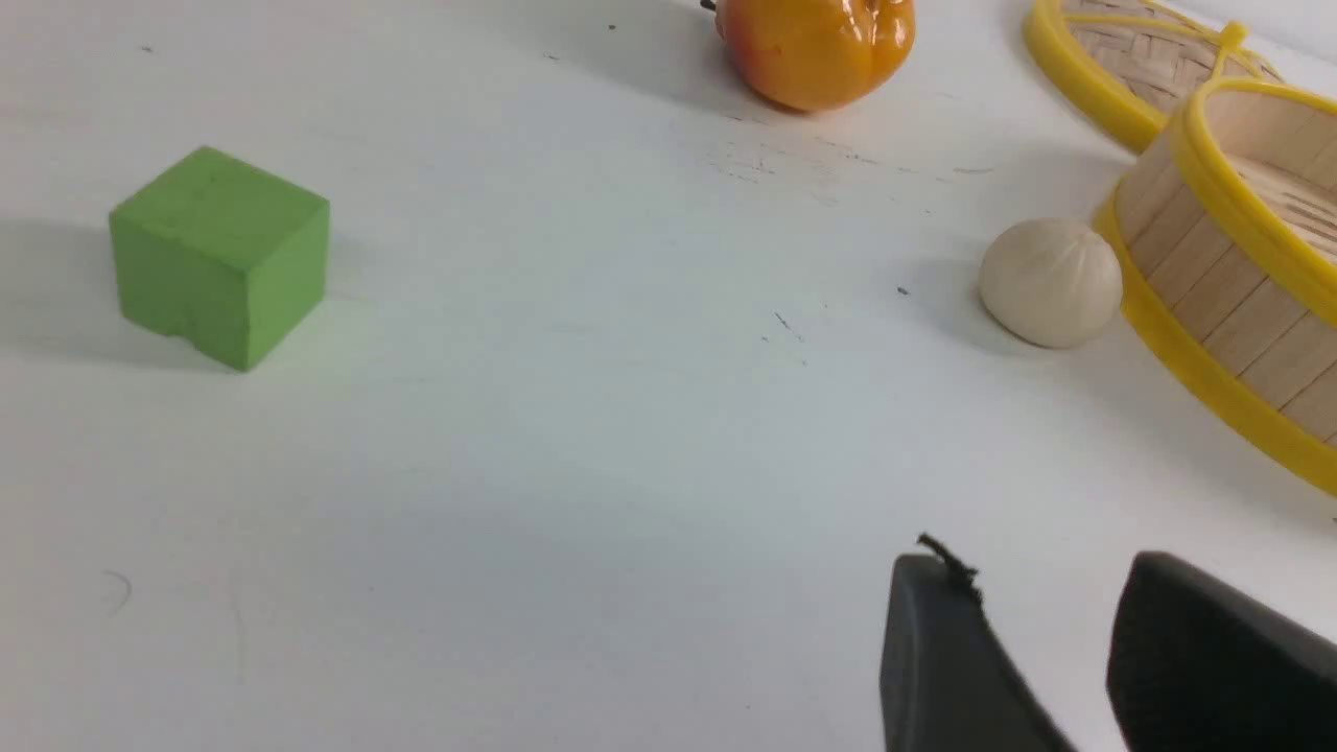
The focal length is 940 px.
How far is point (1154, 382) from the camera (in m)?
0.374
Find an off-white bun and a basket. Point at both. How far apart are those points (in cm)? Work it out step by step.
Off-white bun: at (1051, 278), depth ≈ 34.9 cm
Basket: at (1218, 215), depth ≈ 36.3 cm
Gap across the image ≈ 7.4 cm
Depth gap = 36.3 - 34.9 = 1.4 cm
Distance = √(gap across the image² + depth gap²) = √(7.4² + 1.4²) = 7.5 cm
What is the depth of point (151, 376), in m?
0.234
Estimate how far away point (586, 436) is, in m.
0.263
